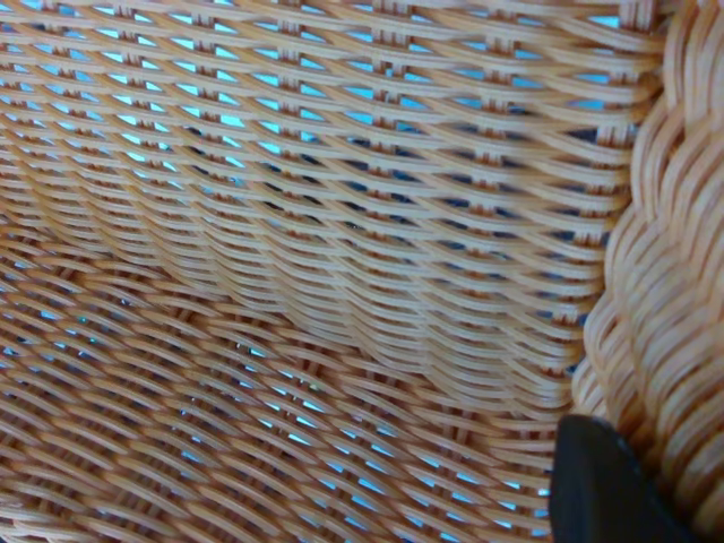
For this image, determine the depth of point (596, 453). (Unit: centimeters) That's 10.6 centimeters.
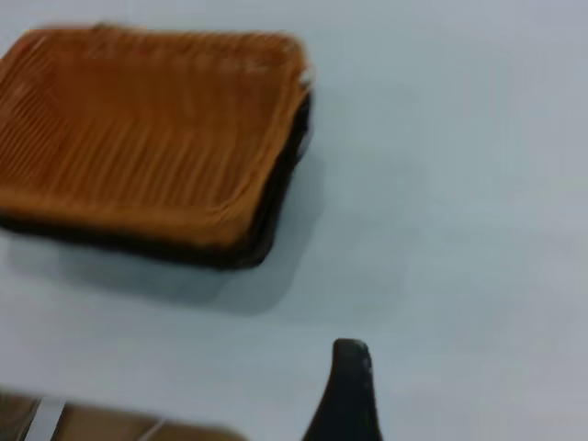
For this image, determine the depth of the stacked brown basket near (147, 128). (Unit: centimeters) That's 60.8 centimeters.
